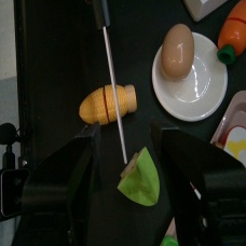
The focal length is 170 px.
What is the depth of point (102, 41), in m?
0.286
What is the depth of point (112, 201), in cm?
23.3
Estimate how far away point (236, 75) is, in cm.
23.6
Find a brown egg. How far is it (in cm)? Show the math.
Position in the image: (175, 50)
Opposite edges: (161, 51), (193, 51)
Apparent size = 193 − 161 = 32 px
True size ≈ 4.0 cm
Depth = focal length × true size / apparent size = 170 × 4.0 / 32 = 21.2 cm
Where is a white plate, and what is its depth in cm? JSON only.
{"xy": [200, 89], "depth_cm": 23.7}
